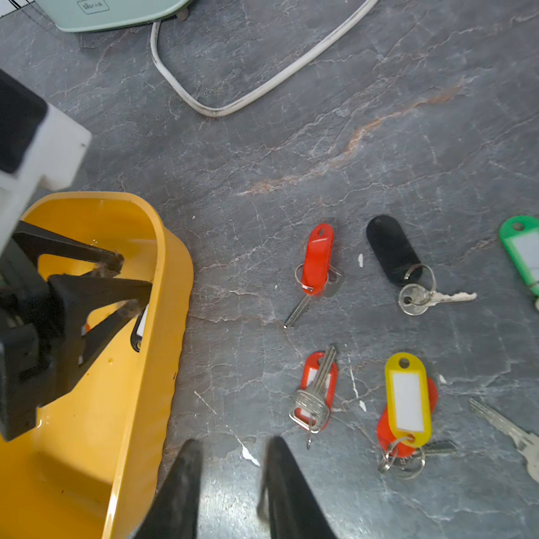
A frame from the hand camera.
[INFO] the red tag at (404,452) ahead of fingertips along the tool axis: 0.053 m
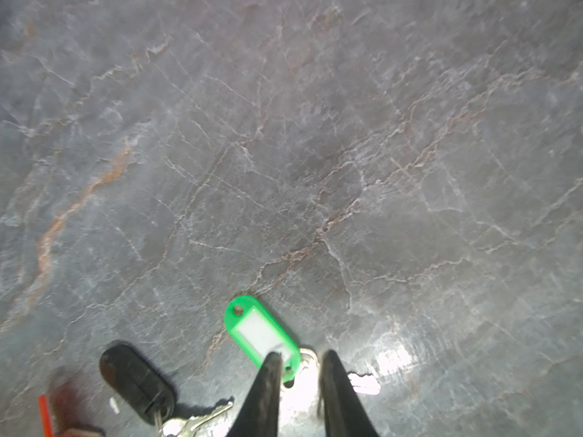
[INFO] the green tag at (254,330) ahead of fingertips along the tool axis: 0.028 m
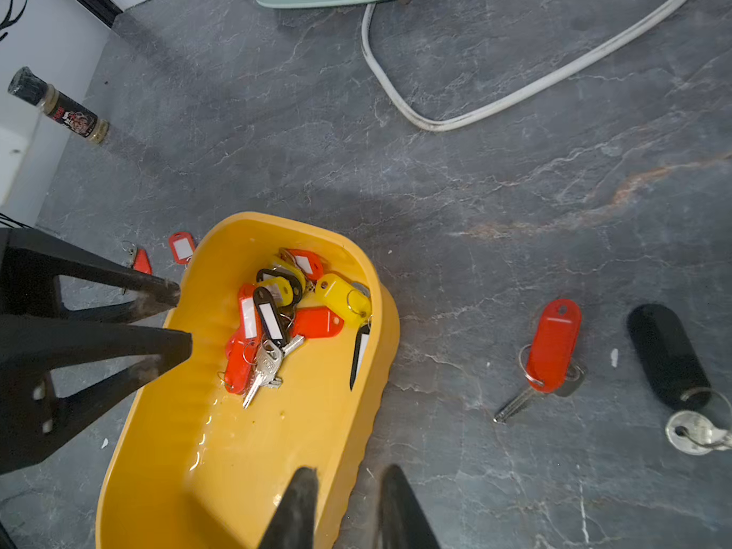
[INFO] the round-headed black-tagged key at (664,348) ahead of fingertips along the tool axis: 0.079 m
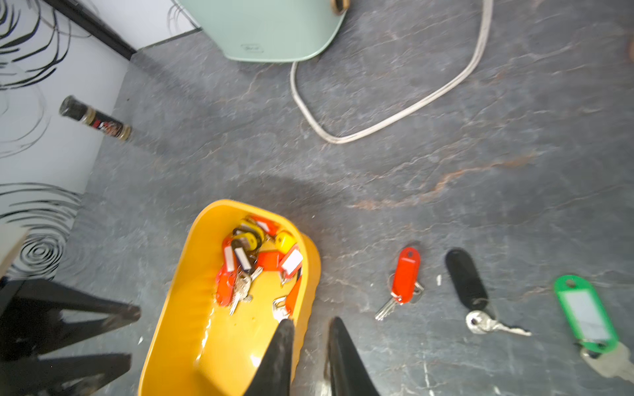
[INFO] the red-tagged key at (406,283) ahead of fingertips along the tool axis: 0.089 m
